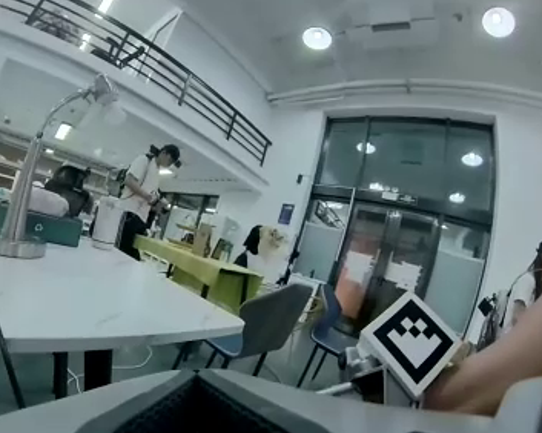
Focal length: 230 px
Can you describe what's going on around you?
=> I'm in a bright indoor space with white tables, chairs and a table draped in a yellow-green cloth. A person in a cap and a light top is standing beyond the nearest table, and someone's arm is close to me on the right. Tall glass doors and windows fill the back wall, and a railing runs along an upper level.
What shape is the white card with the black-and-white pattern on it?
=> It's a square, tilted so that it looks like a diamond.
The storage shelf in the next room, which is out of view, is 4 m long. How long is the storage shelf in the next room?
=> 4 m long
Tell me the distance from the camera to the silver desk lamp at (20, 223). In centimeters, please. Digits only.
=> 28.0
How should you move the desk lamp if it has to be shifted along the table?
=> Hold it low down near its base and keep it upright so that it doesn't tip.
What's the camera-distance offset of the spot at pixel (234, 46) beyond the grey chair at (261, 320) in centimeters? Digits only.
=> 367.9
